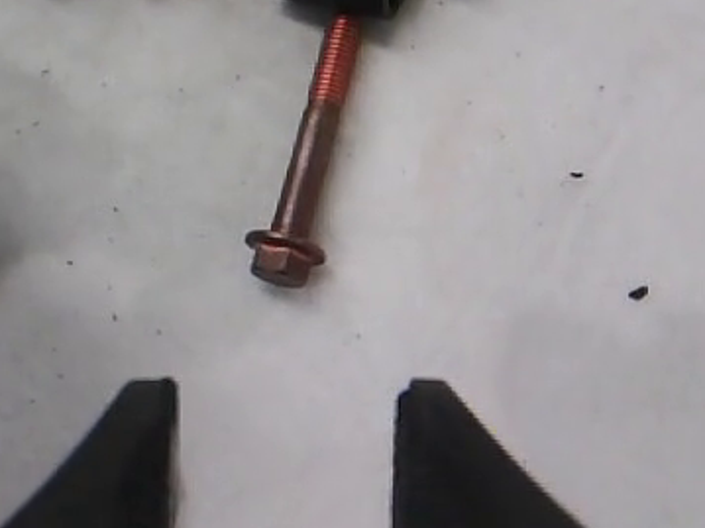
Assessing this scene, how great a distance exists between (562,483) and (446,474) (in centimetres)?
14.0

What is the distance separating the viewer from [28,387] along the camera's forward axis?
0.794ft

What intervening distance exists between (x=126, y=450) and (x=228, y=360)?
141mm

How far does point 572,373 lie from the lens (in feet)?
0.76

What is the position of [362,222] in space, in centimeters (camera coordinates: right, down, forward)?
(0.2, -1.0, 24.3)

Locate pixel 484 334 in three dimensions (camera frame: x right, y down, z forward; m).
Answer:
(0.031, 0.017, 0.236)

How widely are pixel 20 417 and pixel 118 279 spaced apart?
41mm

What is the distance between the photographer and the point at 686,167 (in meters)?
0.24

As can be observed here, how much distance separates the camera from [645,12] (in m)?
0.25

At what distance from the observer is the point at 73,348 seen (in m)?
0.24

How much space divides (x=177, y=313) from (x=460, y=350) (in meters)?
0.07

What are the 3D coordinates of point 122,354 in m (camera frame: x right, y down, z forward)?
(-0.058, 0.023, 0.242)

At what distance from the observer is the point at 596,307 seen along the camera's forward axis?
0.770ft

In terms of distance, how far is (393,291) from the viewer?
0.785 ft

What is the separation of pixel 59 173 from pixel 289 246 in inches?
2.69

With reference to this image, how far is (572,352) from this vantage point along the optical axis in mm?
233

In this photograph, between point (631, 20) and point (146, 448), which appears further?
point (631, 20)

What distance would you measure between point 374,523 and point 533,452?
0.131ft

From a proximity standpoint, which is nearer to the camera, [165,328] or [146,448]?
[146,448]

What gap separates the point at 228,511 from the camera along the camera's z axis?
0.23m

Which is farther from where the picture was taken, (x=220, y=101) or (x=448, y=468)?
(x=220, y=101)
